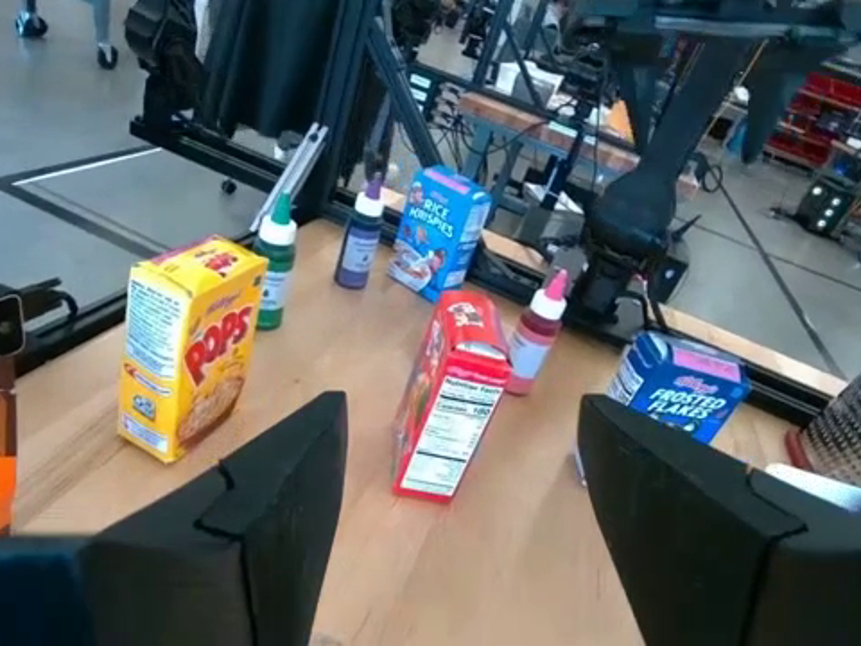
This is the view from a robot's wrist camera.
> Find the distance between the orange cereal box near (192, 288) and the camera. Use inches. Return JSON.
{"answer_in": 11.9}
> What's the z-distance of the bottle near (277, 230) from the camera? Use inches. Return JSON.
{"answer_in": 18.0}
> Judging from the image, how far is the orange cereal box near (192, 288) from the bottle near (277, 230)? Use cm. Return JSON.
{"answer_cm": 16.4}
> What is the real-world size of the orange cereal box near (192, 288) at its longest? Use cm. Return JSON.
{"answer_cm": 13.4}
